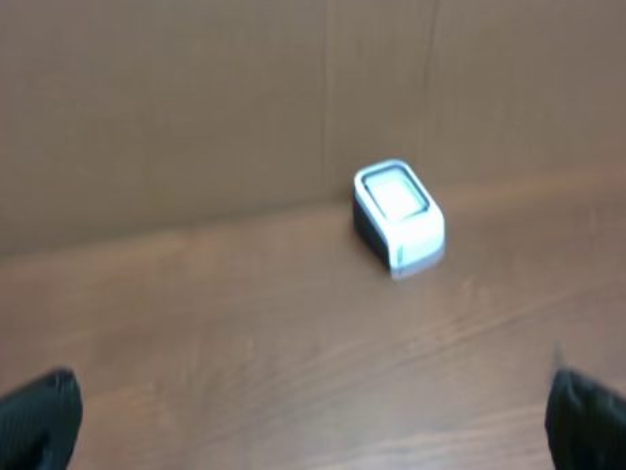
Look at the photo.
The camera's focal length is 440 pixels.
[request] Looking at this photo, what's the depth of the point at (399, 244)?
[reply] About 22.1 in.
[request] Would you say the point at (117, 19) lies more than 40 in from where the camera is? Return a boolean.
[reply] False
[request] i need the depth for the point at (437, 166)
[reply] About 28.1 in.
[request] Distance of the point at (55, 226) from the lens?
[reply] About 25.4 in.
[request] Camera distance of the point at (505, 278)?
[reply] About 23.0 in.
[request] What's the z-distance of the point at (445, 51) from the camera?
[reply] About 23.2 in.
[request] From where this photo was taken, how far away is the point at (406, 236)?
[reply] About 22.2 in.
